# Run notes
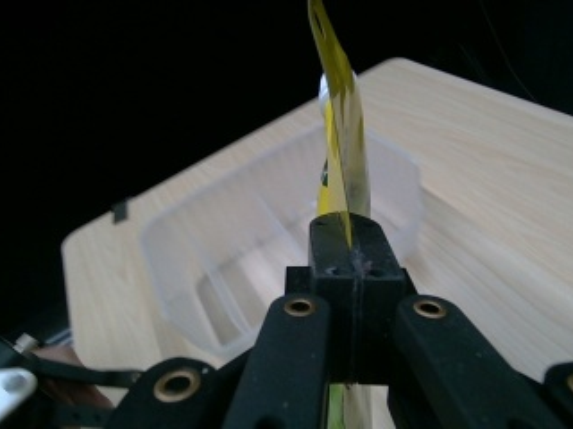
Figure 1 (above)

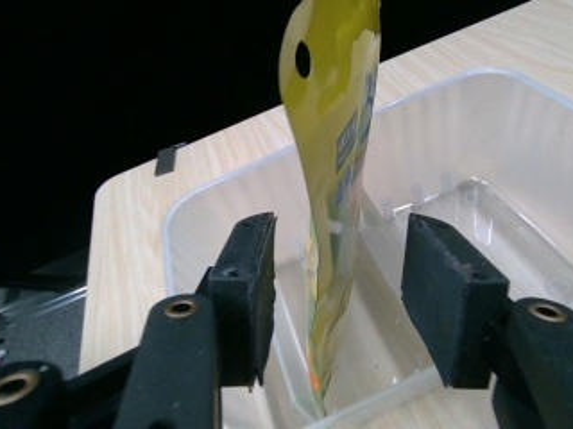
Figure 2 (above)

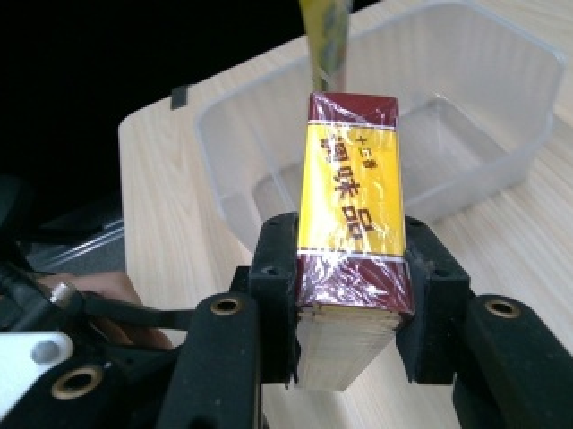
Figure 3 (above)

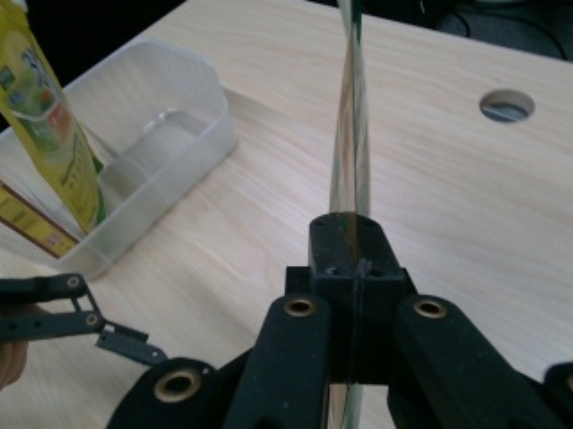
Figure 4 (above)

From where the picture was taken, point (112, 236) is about 0.35 metres away.
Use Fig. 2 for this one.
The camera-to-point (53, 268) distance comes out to 1.21 metres.
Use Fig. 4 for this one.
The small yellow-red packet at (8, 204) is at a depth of 0.30 metres.
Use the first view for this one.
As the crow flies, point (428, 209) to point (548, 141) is 0.16 metres.
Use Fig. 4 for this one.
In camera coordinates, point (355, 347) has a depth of 0.08 metres.
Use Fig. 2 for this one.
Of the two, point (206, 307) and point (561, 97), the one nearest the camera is point (206, 307).
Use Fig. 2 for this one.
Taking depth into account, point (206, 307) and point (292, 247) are 0.23 metres apart.
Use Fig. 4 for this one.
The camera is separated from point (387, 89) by 0.42 metres.
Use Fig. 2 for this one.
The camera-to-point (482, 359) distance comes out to 0.07 metres.
